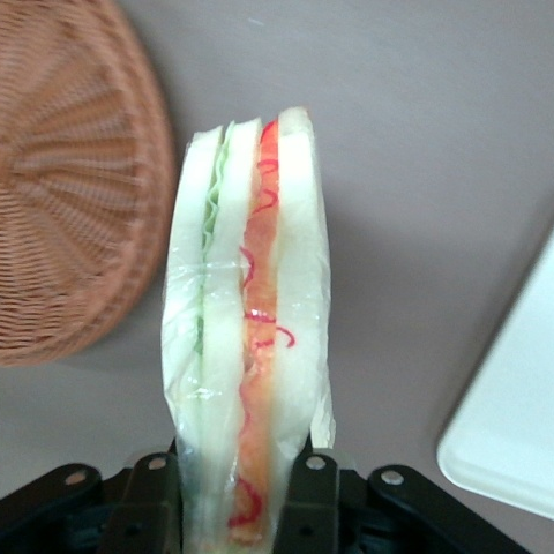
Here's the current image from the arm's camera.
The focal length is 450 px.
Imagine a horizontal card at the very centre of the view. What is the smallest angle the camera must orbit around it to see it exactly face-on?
18 degrees

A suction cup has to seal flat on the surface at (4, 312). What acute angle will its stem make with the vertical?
59 degrees

